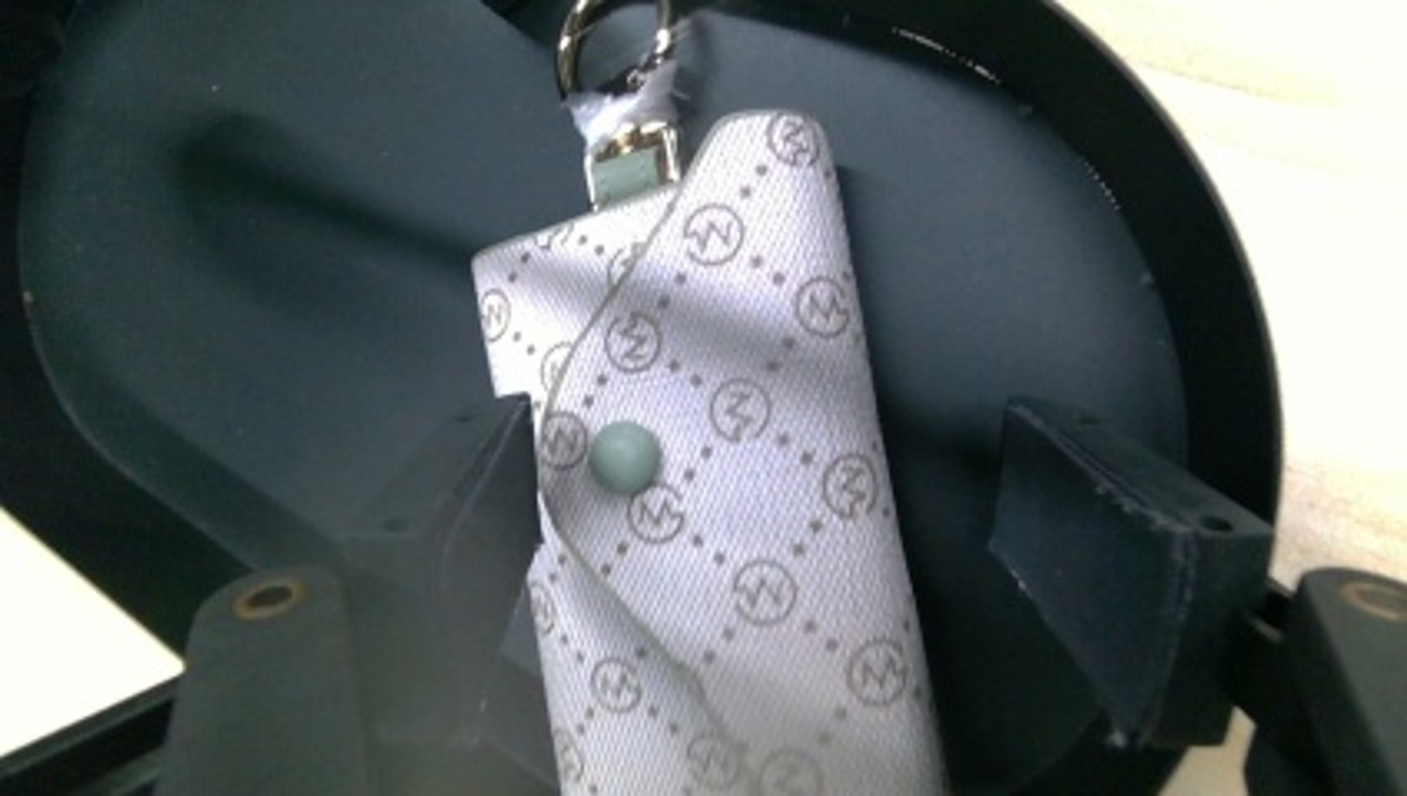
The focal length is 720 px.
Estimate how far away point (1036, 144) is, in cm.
10.6
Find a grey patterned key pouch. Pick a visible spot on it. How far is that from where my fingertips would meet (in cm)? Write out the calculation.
Where the fingertips would meet: at (759, 439), depth ≈ 11.2 cm
Grey patterned key pouch: at (731, 499), depth ≈ 9.8 cm
Ahead = object depth - fingertip depth = 9.8 - 11.2 = -1.4 cm
Right of the fingertips ≈ -0.5 cm
Down from the fingertips ≈ 0.7 cm
Straight-line distance = √(ahead² + right² + down²) = √((-1.4)² + (-0.5)² + 0.7²) = 1.6 cm
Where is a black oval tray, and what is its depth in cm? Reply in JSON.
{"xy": [217, 250], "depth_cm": 17.3}
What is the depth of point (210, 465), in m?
0.17
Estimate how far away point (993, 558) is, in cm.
11.0
